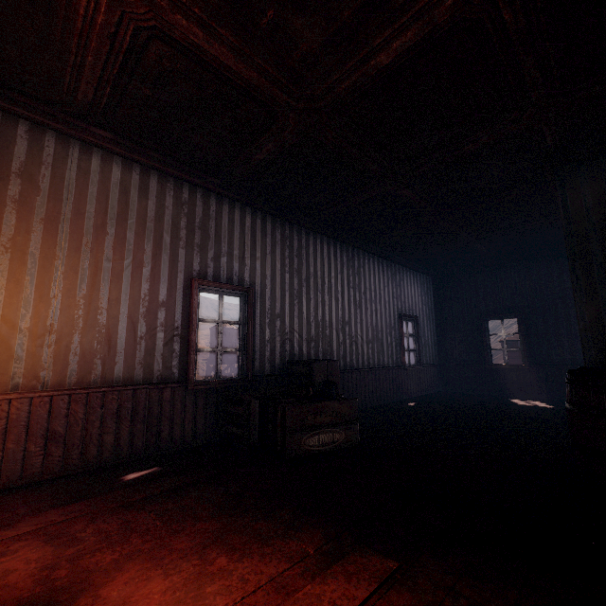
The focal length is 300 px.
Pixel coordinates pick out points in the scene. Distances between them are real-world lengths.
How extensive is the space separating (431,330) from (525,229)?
158 inches

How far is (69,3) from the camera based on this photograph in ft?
7.82

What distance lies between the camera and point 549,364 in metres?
7.92

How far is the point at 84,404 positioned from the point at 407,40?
483 centimetres

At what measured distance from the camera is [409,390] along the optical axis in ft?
27.2

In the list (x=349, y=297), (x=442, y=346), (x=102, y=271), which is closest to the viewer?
(x=102, y=271)

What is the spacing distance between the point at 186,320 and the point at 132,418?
137cm

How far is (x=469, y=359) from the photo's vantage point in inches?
366

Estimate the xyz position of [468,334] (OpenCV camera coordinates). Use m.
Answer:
(5.13, 0.98, 9.40)

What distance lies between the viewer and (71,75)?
300cm

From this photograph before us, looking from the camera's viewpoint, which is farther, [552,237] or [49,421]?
[552,237]

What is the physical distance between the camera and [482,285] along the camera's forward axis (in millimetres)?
9258

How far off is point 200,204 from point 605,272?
218 inches

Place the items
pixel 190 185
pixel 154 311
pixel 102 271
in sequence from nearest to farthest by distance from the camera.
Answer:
1. pixel 102 271
2. pixel 154 311
3. pixel 190 185

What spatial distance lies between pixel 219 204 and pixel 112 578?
4.46 meters

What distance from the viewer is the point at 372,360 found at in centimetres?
732

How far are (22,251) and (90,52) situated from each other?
2041 millimetres

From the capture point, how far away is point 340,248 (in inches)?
275

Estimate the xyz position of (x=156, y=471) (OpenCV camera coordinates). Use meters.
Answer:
(-1.55, 1.78, 3.22)

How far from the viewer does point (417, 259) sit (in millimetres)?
9078

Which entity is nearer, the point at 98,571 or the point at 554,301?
the point at 98,571

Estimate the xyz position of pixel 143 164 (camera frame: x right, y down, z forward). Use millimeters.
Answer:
(-2147, -1867, 4078)

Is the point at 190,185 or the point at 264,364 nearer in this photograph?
the point at 190,185
